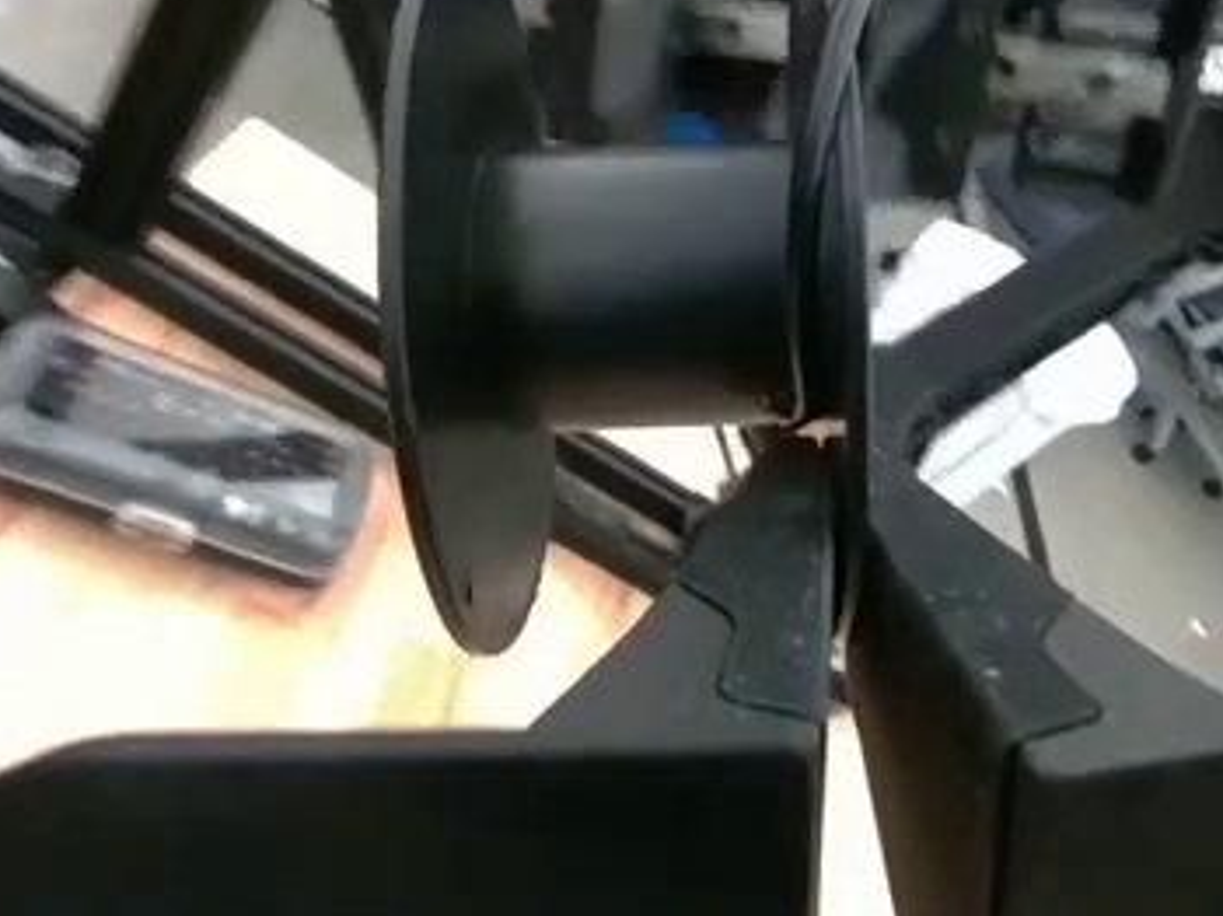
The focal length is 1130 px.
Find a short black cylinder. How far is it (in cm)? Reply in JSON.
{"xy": [627, 312], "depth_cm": 11.0}
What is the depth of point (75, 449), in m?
0.431
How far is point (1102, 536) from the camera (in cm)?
293.7
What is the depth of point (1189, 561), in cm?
316.9
